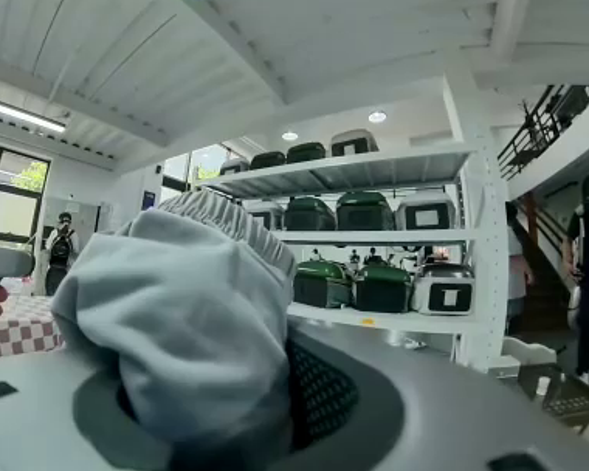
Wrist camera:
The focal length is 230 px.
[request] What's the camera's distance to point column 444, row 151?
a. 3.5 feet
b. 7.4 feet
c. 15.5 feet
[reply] a
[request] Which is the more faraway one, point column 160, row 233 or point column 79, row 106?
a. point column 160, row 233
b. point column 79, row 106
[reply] b
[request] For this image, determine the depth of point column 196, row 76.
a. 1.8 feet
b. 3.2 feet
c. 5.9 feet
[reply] c
